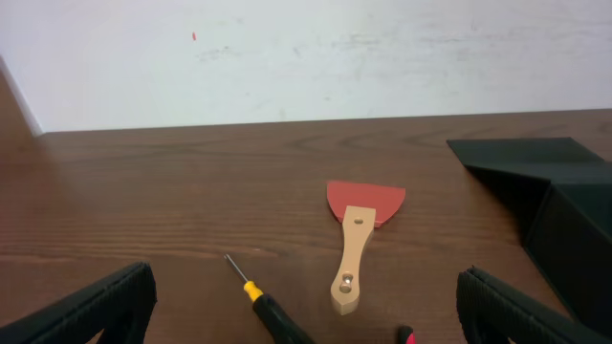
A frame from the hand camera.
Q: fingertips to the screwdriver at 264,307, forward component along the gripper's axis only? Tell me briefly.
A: Approx. 11.0cm.
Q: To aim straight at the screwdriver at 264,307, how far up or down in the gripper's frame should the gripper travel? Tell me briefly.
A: Shift 14.0cm down to line up.
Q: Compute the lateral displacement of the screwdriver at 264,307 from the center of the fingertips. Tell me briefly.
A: 3.6cm to the left, roughly.
